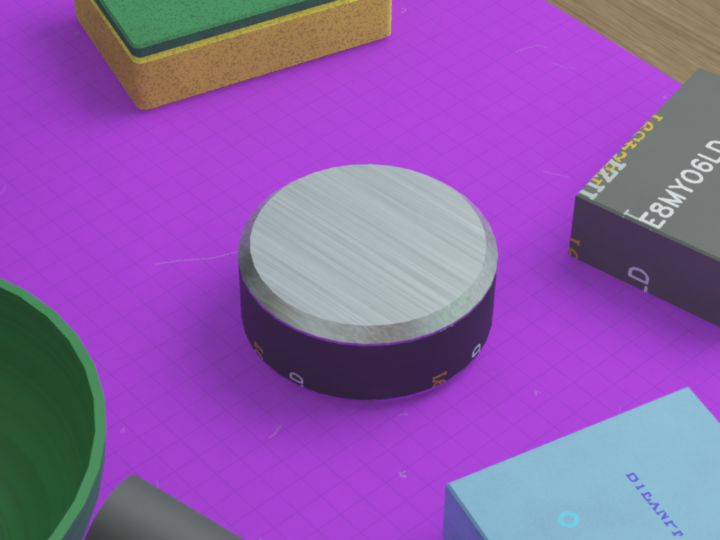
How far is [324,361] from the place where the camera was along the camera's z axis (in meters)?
0.56

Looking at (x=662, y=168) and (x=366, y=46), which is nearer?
(x=662, y=168)

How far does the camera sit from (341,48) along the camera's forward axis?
703 mm

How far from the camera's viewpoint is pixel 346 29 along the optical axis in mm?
698

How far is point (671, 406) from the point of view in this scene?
1.761 feet

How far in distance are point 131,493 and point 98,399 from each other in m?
0.11

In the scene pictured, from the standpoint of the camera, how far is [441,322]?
553 millimetres

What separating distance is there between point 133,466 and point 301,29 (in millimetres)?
211

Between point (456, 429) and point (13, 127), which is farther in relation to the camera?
point (13, 127)

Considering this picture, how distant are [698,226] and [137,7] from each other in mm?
231

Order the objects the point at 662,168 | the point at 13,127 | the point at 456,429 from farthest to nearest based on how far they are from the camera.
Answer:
1. the point at 13,127
2. the point at 662,168
3. the point at 456,429

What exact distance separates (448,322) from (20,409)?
0.14 m

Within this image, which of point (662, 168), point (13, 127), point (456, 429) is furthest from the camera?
point (13, 127)

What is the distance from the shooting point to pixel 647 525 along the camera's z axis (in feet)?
1.65

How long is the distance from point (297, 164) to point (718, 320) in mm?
166

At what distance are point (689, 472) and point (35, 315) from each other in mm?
197

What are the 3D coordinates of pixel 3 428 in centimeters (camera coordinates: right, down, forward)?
(-10.8, 4.8, 53.6)

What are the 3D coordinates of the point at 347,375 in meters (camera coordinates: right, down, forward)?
(-0.004, 0.033, 0.558)

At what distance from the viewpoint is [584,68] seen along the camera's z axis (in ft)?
2.30

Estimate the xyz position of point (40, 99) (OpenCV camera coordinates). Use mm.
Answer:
(-124, -66, 683)

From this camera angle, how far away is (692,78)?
0.65 meters

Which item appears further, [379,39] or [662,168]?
[379,39]

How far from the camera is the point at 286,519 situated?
21.15 inches
